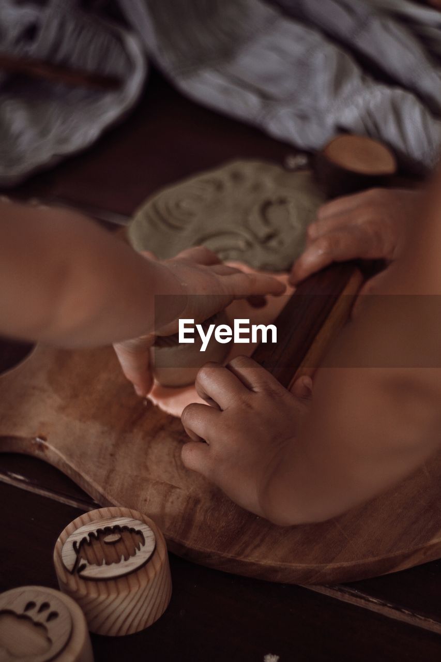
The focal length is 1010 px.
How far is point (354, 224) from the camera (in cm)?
58.2
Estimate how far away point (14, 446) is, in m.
0.53
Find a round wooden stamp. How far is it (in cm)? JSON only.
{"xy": [115, 569], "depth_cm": 43.6}
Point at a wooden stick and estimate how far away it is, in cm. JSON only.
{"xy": [310, 323], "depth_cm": 53.8}
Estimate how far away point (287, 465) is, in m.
0.43
